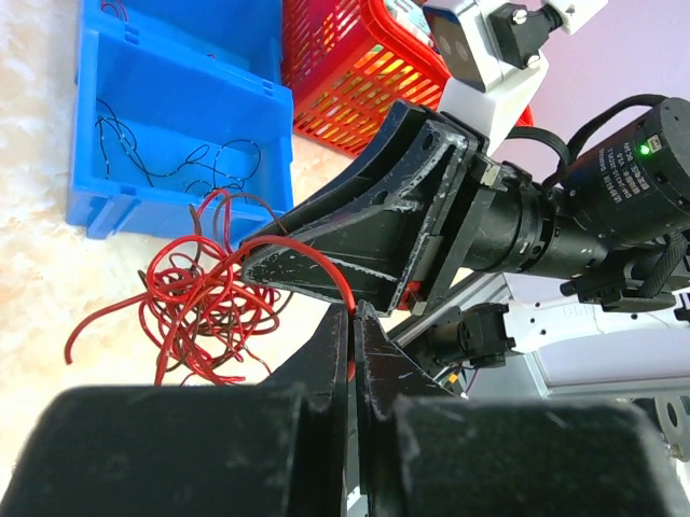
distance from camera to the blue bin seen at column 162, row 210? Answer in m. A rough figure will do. 0.36
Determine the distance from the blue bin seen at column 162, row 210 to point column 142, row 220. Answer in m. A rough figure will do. 0.04
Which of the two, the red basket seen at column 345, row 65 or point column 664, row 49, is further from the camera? point column 664, row 49
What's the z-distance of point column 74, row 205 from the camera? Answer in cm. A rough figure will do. 35
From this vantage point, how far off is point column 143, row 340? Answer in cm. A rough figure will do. 40
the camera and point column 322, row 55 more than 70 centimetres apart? no
